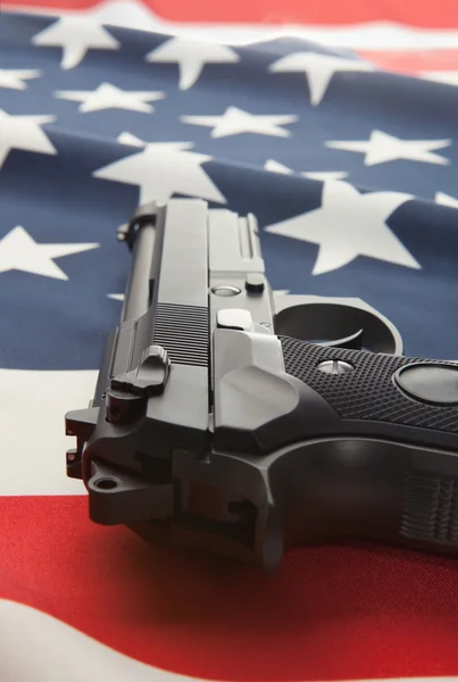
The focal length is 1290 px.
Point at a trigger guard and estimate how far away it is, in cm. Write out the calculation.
Location: (335, 322)
Edges: (275, 309), (400, 335)
Apparent size = sqrt((400 - 275)^2 + (335 - 309)^2) = 128 px
True size ≈ 4.0 cm
Depth = focal length * true size / apparent size = 1290 * 4.0 / 128 = 40.3 cm
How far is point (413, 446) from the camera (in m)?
0.301
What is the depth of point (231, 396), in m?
0.307
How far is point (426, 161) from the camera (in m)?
0.567
